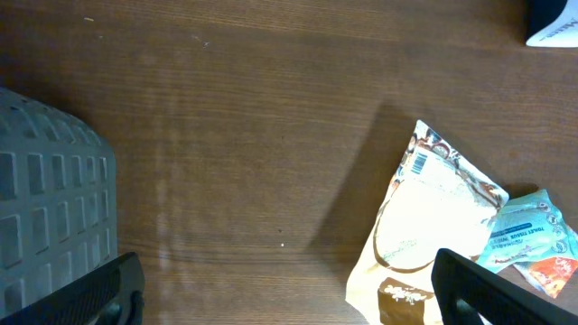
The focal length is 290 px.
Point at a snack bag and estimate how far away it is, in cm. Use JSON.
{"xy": [444, 201], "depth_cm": 31.5}
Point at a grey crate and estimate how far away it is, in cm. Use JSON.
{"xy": [57, 158], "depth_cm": 21.4}
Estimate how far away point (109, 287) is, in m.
0.077
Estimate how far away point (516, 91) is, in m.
0.356
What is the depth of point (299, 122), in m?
0.336
